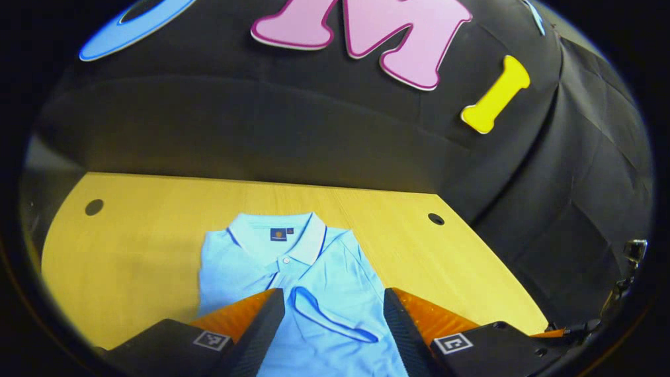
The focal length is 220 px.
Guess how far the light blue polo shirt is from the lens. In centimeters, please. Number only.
27.4
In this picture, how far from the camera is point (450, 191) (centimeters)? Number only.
60.5
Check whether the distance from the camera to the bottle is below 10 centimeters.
not in the image
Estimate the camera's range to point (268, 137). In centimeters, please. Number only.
33.7
